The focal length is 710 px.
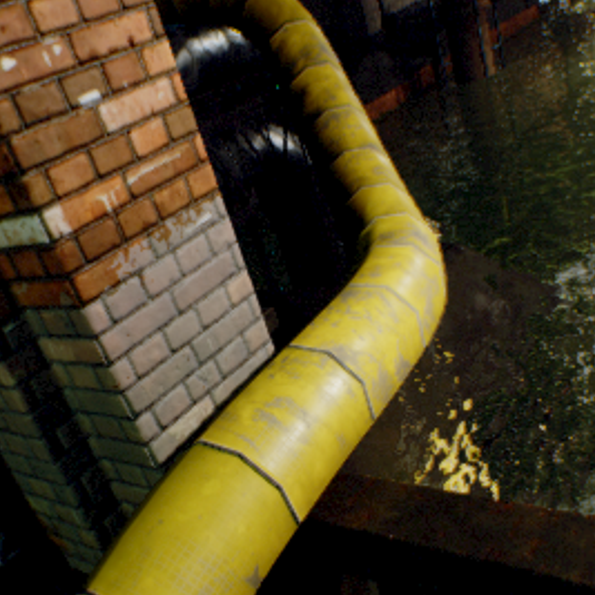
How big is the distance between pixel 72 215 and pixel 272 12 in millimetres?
3803

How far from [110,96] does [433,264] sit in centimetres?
159

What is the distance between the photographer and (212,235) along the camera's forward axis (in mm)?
2338

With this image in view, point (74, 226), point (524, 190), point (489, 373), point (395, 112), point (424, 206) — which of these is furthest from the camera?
point (524, 190)

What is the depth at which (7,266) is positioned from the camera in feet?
6.74

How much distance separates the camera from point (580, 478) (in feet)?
9.56

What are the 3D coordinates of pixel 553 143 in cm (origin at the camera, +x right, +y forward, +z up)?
(847, 2533, 495)

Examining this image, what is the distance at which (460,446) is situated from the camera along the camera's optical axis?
325 centimetres

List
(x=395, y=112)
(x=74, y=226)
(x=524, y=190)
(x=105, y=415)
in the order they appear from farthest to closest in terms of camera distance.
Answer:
(x=524, y=190) > (x=395, y=112) > (x=105, y=415) > (x=74, y=226)

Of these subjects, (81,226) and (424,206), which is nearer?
(81,226)

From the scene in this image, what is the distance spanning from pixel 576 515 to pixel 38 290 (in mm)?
1599

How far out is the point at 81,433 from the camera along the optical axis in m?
2.25

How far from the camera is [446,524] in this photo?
6.49 feet

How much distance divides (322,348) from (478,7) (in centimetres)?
1796

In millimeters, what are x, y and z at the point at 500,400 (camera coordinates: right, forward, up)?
(980, 3515, -516)

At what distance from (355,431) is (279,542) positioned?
47cm

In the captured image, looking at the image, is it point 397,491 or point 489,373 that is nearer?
point 397,491

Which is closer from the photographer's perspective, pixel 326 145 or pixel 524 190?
pixel 326 145

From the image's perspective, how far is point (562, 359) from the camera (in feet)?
12.3

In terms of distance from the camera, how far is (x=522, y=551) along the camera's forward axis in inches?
71.3

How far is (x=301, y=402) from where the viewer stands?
2133mm

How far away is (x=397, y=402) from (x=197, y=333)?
1.56 m

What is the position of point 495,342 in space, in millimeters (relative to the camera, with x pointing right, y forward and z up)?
(1072, 3976, -265)
